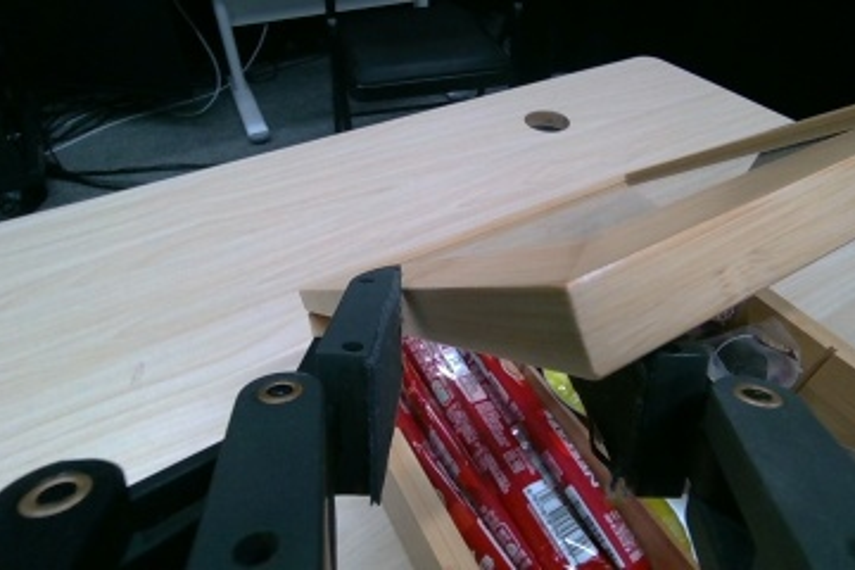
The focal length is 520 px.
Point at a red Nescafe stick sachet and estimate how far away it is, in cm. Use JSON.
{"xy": [559, 540], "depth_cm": 19.9}
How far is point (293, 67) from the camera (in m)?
2.227
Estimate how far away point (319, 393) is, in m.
0.071
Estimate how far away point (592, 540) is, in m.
0.198
